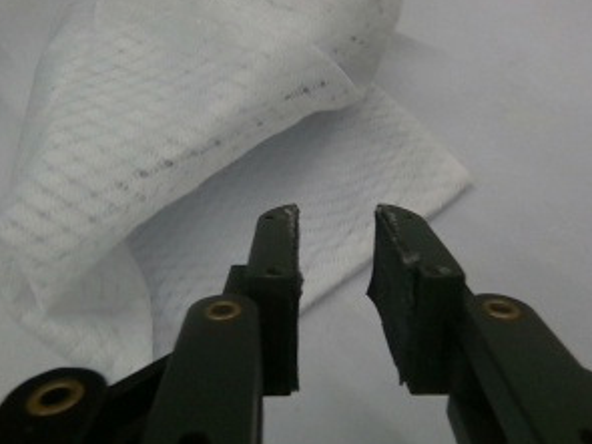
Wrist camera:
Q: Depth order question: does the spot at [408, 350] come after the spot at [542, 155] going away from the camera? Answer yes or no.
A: No
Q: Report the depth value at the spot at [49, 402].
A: Approx. 6.1cm
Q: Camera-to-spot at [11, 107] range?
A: Approx. 24.6cm
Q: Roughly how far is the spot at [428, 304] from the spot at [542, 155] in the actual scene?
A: Approx. 12.6cm
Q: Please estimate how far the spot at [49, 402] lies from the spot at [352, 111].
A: Approx. 16.5cm
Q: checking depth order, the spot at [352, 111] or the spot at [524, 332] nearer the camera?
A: The spot at [524, 332]
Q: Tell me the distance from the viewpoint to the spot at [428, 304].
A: Approx. 7.4cm
